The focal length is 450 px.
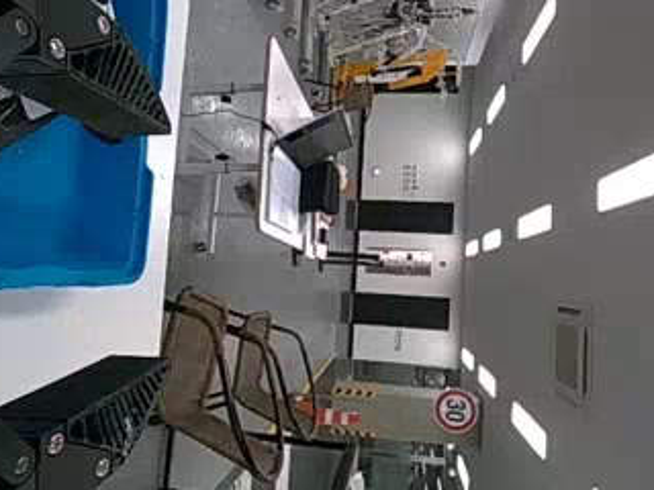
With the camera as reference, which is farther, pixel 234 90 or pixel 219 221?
pixel 219 221

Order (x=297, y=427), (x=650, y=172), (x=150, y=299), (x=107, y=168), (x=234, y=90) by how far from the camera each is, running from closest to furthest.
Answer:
(x=107, y=168) < (x=150, y=299) < (x=234, y=90) < (x=297, y=427) < (x=650, y=172)

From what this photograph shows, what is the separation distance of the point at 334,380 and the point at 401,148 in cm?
473.3

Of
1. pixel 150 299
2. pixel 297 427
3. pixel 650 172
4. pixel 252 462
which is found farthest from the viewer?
pixel 650 172

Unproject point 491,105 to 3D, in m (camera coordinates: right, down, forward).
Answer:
(2.790, -2.379, 7.490)

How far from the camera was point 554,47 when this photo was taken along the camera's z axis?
188.84 inches

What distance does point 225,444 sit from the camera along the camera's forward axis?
4.225 ft

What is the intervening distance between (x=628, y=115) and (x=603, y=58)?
29.90 inches

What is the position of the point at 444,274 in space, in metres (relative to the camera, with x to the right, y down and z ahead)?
(2.400, 0.607, 9.080)

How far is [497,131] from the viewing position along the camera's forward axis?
7266 millimetres

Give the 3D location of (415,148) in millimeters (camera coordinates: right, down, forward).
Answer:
(1721, -1884, 8595)

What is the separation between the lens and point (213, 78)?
260.5 centimetres

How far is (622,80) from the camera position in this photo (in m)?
3.341

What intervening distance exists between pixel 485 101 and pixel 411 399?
552.8 cm

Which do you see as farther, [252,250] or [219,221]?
[252,250]

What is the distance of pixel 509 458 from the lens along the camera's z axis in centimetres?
574.2

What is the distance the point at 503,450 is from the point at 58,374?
6.762 meters

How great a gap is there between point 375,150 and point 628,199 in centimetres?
595.2

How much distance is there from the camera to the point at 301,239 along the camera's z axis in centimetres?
179.8

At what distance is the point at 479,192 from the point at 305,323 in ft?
15.157

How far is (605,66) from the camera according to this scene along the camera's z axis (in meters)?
3.634

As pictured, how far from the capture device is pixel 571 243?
4.164m

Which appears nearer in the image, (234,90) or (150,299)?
(150,299)
